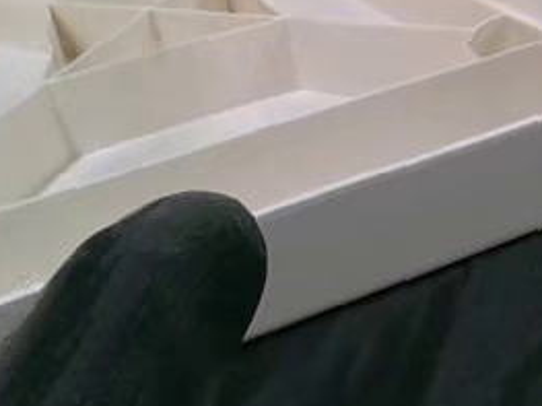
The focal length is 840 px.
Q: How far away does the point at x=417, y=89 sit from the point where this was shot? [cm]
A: 23.9 cm
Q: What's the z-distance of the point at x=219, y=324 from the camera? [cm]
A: 8.8 cm
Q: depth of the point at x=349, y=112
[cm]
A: 23.3 cm
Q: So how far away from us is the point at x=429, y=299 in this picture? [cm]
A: 20.8 cm
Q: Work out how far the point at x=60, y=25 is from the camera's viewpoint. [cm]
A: 45.9 cm
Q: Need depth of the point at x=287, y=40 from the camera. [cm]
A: 34.3 cm
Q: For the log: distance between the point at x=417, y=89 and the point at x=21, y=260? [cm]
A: 11.4 cm
